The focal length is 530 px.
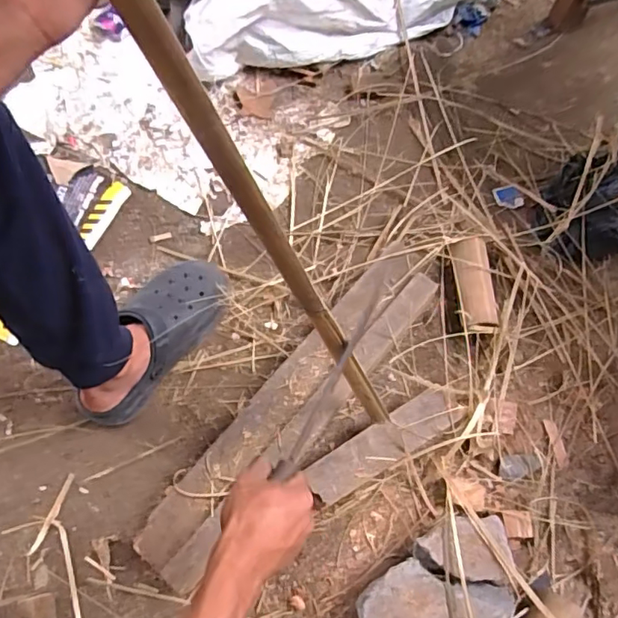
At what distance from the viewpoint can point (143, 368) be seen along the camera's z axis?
2.346ft

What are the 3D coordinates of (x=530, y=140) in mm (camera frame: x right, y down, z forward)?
(369, -279, 911)

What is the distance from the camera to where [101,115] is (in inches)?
37.66

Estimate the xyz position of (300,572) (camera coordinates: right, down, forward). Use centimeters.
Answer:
(-1.1, 35.1, 68.8)

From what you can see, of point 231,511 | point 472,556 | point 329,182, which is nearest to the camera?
point 231,511

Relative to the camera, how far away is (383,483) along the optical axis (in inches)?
28.52

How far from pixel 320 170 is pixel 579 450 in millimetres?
590

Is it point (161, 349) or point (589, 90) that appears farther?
point (589, 90)

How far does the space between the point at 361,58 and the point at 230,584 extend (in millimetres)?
872

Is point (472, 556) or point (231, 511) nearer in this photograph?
point (231, 511)

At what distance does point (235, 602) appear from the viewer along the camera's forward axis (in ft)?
1.275

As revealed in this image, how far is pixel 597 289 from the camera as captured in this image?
0.813 meters

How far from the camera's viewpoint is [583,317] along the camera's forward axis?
2.628 ft

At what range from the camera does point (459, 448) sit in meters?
0.739

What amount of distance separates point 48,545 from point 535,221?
0.856m

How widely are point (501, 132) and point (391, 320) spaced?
0.403m

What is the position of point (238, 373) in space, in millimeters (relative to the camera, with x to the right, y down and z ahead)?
(-107, 98, 805)

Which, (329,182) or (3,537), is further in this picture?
(329,182)

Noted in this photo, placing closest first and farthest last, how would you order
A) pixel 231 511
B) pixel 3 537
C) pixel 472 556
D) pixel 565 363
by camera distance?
pixel 231 511
pixel 472 556
pixel 3 537
pixel 565 363

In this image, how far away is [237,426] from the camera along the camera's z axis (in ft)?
2.377

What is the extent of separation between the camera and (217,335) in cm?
83.4

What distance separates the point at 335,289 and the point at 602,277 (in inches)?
16.12

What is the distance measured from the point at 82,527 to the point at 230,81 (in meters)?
0.754
